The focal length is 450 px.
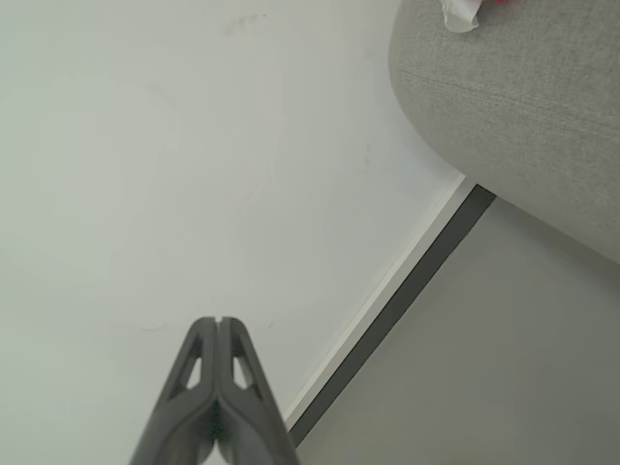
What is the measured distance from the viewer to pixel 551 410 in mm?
512

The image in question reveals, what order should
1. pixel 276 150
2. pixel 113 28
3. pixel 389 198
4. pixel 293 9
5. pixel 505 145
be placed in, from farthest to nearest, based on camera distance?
pixel 389 198, pixel 276 150, pixel 293 9, pixel 113 28, pixel 505 145

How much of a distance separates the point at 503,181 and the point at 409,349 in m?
0.425

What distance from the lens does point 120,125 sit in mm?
517

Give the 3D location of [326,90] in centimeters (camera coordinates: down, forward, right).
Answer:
(-16.9, 57.6, 1.6)

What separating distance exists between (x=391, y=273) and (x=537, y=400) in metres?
0.263

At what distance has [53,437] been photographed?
0.671 metres

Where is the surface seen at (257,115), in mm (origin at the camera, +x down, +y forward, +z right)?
(-141, 562, -65)

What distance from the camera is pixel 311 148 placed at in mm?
600

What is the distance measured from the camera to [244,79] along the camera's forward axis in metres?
0.541

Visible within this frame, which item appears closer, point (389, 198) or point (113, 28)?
point (113, 28)

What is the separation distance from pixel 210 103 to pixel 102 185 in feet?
0.547

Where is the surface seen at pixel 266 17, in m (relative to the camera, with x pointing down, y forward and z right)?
(-0.234, 0.523, -0.050)

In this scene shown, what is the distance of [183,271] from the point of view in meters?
0.617

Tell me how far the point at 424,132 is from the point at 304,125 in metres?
0.187

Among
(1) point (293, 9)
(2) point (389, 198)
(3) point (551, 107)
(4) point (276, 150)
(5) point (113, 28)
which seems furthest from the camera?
(2) point (389, 198)

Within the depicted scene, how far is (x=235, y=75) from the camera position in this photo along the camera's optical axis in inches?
21.10

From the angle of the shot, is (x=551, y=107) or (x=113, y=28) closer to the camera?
(x=551, y=107)

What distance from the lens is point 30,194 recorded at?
513mm

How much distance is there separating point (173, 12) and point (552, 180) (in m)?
0.405

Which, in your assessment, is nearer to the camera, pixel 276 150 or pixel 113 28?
pixel 113 28

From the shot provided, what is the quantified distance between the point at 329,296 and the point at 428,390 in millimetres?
197

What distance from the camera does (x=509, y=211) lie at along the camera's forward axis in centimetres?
67.5
